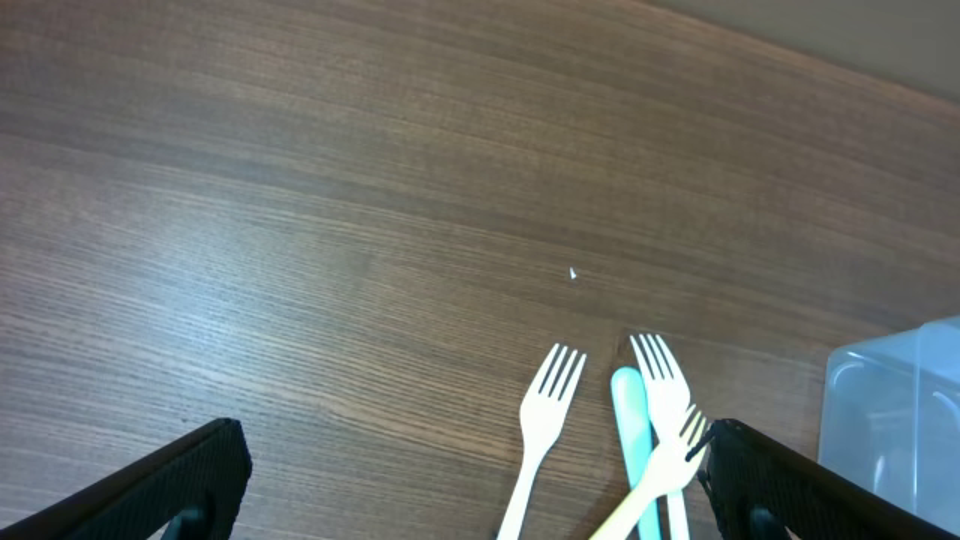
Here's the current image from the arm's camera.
Operator: Relative to my gripper, is the white fork at <548, 398> on the left or the right?
1. right
2. left
Robot: 1
Operator: How deep is the white fork at <548, 398> relative to the fingertips, in the gripper's pointing direction?
1. 6.3 cm
2. 24.5 cm
3. 9.9 cm
4. 15.6 cm
Robot: 4
